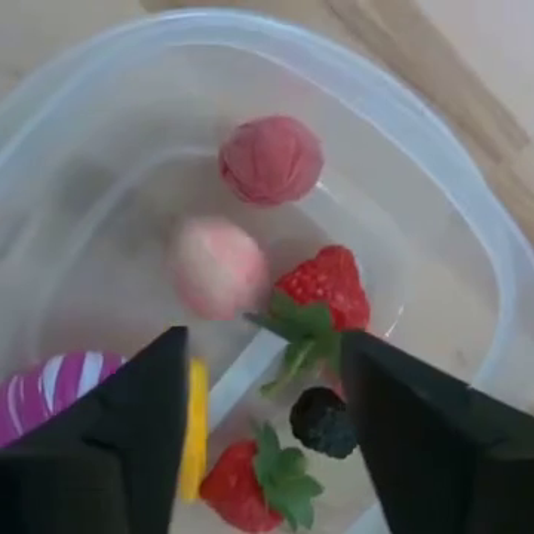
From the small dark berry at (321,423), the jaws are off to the left as seen in the photo.
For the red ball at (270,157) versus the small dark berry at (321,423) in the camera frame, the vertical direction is up.
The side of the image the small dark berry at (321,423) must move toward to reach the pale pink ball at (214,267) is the left.
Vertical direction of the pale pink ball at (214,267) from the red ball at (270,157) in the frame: down
